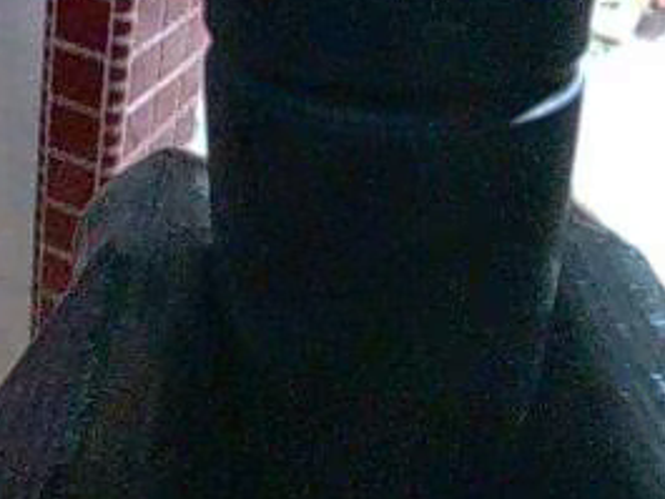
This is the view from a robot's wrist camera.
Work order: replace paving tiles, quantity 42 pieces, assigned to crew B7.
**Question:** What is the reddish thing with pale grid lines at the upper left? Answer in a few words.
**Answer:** A brick wall or pillar

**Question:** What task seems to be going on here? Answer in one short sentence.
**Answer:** The task isn't clear, because a dark object close to the camera blocks most of the view.

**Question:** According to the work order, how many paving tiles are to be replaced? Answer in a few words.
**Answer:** 42 pieces

**Question:** Roughly how far is the point at x=179, y=51 from the spot @ x=405, y=191 in the actual scene (cm)? Use a full sentence.
**Answer:** Going straight from the point at x=179, y=51 to the spot @ x=405, y=191 covers 83 centimetres.

**Question:** From this vantage point, how far off is the spot @ x=405, y=191 (cm)? Use a full sentence.
**Answer:** In camera coordinates, the spot @ x=405, y=191 has a depth of 6 centimetres.

**Question:** Give the 3D distance separating the point at x=166, y=56 and the point at x=282, y=470. Give it in cm. Use a full sentence.
**Answer:** Taking depth into account, the point at x=166, y=56 and the point at x=282, y=470 are 80 centimetres apart.

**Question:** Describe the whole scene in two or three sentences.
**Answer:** A very dark, rounded upright shape fills the middle of the view, with wider dark shapes sloping down on both sides of it. Red brickwork with light joints stands at the upper left beside a pale surface. The background at the upper right is very bright, and the picture is blurry and grainy.

